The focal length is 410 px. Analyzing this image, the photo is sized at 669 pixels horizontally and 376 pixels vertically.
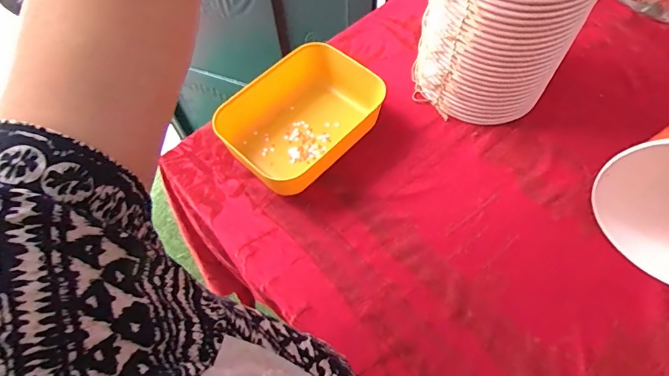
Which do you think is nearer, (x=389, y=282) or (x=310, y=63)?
(x=389, y=282)

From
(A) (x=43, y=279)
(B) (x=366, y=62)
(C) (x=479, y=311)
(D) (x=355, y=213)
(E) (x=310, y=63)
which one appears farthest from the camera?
(B) (x=366, y=62)

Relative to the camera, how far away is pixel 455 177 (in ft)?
1.642

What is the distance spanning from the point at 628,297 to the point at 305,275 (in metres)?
0.333

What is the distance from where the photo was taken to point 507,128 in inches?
20.88

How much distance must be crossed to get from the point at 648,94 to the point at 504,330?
35.6 centimetres

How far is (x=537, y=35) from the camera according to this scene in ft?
1.440

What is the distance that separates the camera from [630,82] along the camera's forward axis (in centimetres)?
53.2

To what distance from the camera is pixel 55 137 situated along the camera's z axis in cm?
17.9

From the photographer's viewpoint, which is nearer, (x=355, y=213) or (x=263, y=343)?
(x=263, y=343)

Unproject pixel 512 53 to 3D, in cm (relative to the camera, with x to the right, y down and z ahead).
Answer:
(19.4, -14.8, 45.2)

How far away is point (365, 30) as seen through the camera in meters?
0.629

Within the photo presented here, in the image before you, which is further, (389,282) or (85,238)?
(389,282)

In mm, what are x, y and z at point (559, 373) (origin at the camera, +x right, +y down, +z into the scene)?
(213, 176, 393)

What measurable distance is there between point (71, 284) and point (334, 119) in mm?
410

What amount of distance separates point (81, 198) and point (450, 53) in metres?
0.412

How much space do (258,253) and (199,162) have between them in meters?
0.149

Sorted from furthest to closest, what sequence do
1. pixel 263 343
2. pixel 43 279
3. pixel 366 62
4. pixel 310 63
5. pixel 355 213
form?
pixel 366 62
pixel 310 63
pixel 355 213
pixel 263 343
pixel 43 279

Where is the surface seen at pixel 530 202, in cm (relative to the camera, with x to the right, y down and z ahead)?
(22.7, 1.7, 48.1)

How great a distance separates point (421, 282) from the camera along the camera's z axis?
439 millimetres

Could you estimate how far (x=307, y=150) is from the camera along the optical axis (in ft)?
1.726

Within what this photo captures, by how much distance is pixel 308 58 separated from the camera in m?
0.533

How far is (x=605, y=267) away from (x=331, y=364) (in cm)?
32.0
